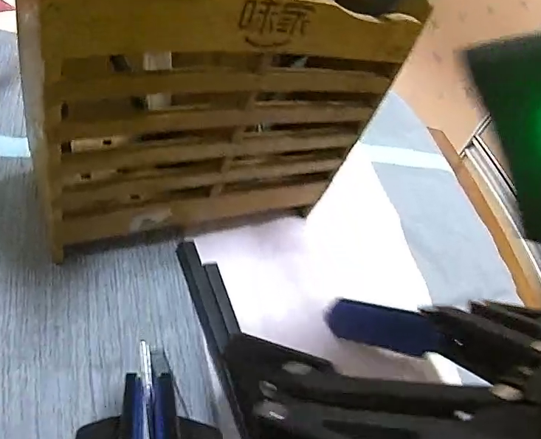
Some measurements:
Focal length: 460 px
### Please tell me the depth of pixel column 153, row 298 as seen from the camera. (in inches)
About 7.3 inches.

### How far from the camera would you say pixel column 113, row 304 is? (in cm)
17.7 centimetres, roughly.

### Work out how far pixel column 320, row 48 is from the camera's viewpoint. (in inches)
Close to 5.9 inches.

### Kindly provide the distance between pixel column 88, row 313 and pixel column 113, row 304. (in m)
Approximately 0.011 metres.

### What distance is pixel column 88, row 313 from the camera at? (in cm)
I'd estimate 17.1 centimetres.

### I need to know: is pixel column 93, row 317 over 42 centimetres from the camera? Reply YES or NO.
NO

